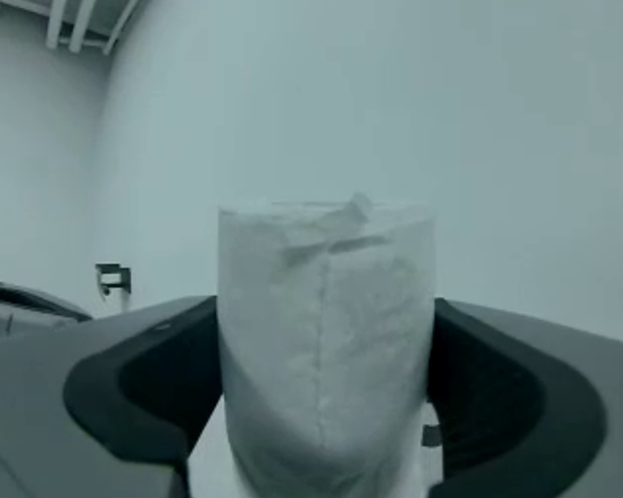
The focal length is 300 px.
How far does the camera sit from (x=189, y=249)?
2.341 ft

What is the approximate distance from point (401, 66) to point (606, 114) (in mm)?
235

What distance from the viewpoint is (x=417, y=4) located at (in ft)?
0.913

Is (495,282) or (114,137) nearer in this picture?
(495,282)

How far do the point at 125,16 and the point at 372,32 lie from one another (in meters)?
2.031

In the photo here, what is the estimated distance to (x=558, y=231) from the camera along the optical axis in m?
0.229

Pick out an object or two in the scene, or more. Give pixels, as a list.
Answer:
- roll (326, 366)

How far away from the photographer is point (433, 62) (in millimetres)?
281

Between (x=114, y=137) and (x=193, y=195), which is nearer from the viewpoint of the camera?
(x=193, y=195)

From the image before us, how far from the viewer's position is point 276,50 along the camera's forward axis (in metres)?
0.463

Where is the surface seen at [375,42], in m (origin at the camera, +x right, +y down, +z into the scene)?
(0.086, -0.271, 0.328)

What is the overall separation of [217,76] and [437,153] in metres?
0.572

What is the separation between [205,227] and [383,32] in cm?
52.7

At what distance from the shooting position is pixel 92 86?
6.158 ft

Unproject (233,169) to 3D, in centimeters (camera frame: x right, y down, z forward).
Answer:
(-15.6, -14.9, 56.6)

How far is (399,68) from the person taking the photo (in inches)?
12.26

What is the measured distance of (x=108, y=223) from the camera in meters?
1.446

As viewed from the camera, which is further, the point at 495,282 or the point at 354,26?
the point at 354,26
